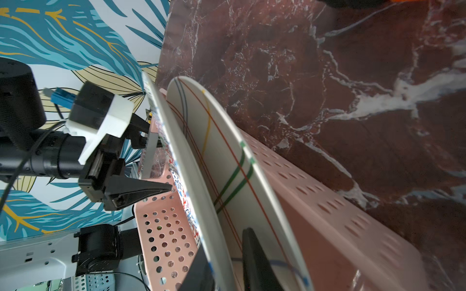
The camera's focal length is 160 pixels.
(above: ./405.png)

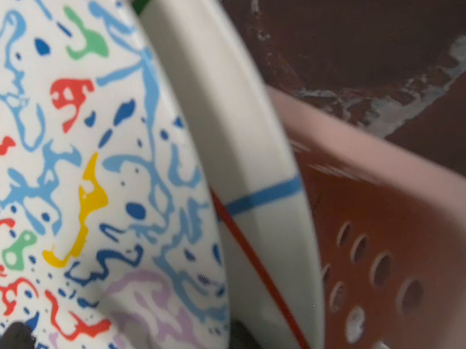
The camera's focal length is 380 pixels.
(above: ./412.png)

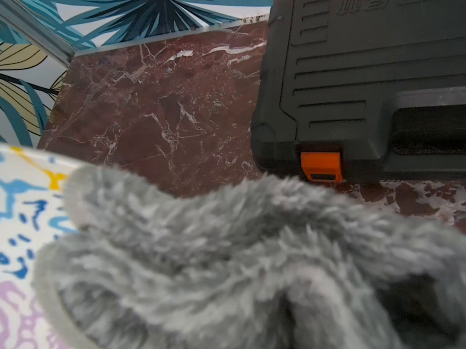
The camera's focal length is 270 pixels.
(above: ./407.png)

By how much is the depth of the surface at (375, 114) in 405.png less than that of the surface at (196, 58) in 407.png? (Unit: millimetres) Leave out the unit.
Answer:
337
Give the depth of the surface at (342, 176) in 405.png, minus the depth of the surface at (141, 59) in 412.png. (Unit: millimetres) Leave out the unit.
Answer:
69
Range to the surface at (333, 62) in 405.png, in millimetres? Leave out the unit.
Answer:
145
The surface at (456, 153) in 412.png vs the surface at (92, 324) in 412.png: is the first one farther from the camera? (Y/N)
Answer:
Y
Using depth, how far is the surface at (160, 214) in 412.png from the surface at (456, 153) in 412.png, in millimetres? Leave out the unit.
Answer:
124
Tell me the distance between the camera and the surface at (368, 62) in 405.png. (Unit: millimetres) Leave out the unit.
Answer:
126
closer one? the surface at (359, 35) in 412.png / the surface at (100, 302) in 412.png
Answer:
surface at (100, 302) in 412.png
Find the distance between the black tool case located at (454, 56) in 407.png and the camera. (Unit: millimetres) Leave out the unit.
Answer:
201
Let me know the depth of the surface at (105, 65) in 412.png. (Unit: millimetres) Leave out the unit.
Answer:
66
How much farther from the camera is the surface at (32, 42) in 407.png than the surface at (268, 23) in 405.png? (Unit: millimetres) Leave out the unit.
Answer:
429
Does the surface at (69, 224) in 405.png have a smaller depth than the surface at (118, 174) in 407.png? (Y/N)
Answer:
N
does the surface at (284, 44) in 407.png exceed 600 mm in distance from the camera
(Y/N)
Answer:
N
